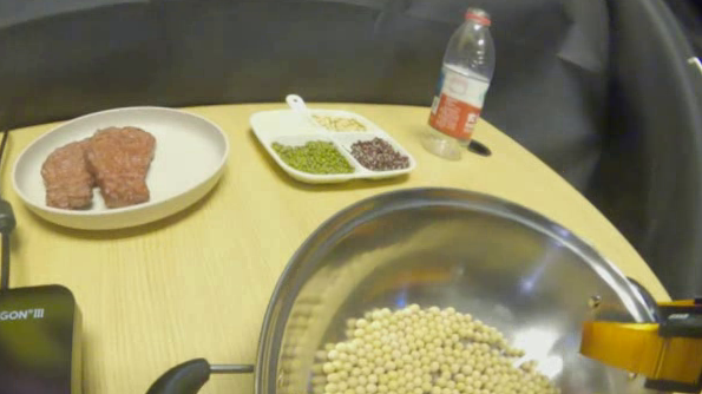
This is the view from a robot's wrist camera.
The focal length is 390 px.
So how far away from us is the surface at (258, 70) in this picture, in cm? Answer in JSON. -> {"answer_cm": 50.5}
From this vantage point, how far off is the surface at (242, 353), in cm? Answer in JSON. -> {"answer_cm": 20.4}
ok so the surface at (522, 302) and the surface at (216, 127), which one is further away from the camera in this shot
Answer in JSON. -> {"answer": "surface at (216, 127)"}
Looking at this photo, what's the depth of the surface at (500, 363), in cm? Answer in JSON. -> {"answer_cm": 23.2}
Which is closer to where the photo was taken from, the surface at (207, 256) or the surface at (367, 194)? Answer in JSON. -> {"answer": "surface at (207, 256)"}
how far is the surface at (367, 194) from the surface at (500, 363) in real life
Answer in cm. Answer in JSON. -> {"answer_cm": 22.5}
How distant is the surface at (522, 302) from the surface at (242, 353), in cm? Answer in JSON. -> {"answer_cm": 20.9}
